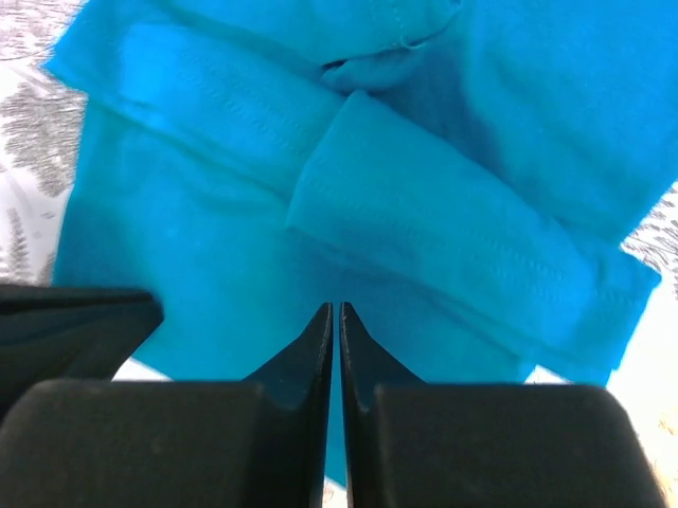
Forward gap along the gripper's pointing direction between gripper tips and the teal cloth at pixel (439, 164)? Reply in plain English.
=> Approximately 2.3 cm.
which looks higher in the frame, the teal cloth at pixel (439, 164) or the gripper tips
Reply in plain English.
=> In the frame, the teal cloth at pixel (439, 164) appears higher than the gripper tips.
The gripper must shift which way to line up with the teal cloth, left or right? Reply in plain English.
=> Right, no doubt.
